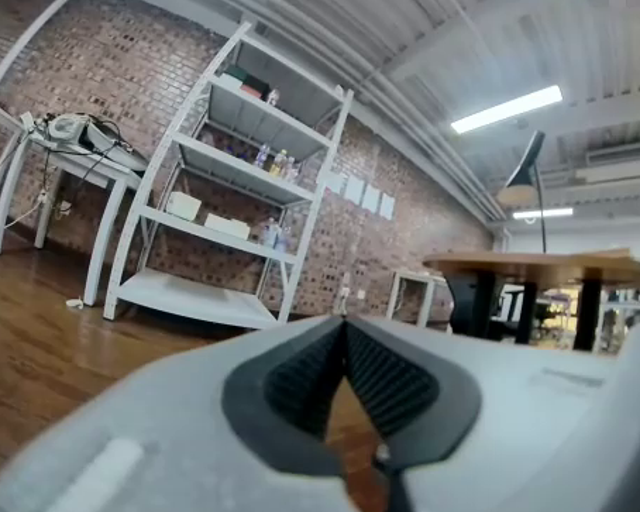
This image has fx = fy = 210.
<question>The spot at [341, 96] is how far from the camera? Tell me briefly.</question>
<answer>Roughly 1.28 m from the viewpoint.</answer>
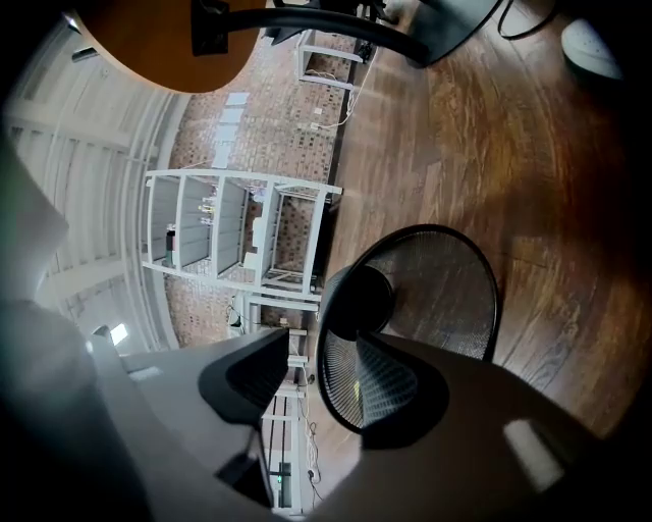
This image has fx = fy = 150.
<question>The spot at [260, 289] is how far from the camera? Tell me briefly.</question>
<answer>Roughly 1.24 m from the viewpoint.</answer>
